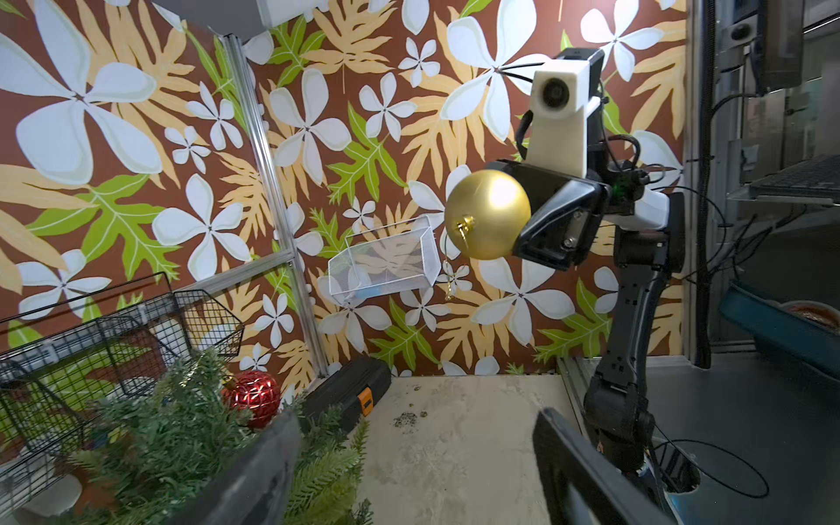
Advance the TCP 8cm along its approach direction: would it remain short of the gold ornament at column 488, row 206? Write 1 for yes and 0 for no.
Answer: 1
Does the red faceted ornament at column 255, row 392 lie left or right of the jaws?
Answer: left
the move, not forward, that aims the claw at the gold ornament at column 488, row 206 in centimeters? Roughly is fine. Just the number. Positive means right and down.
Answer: [+4, -3]
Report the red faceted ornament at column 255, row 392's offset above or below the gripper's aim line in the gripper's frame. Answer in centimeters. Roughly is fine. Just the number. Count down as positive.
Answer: +14
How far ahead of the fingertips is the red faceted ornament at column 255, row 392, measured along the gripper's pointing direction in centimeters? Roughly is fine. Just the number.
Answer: 13
